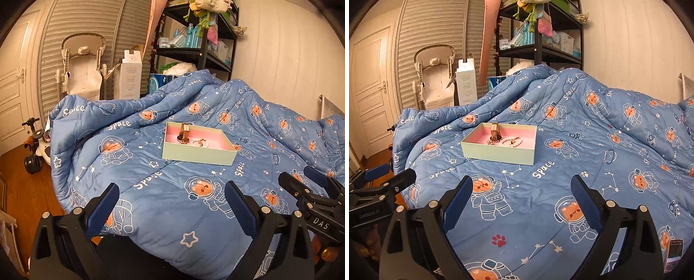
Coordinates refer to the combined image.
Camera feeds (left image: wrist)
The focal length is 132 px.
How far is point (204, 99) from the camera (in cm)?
52.6
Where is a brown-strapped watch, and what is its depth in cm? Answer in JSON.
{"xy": [184, 134], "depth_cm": 40.4}
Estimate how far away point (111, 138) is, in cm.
32.9
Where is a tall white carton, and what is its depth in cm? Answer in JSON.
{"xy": [130, 77], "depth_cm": 60.9}
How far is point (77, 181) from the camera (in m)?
0.240
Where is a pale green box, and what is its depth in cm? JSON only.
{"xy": [198, 154], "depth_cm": 33.0}
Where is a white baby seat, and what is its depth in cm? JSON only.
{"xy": [84, 66], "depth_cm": 94.6}
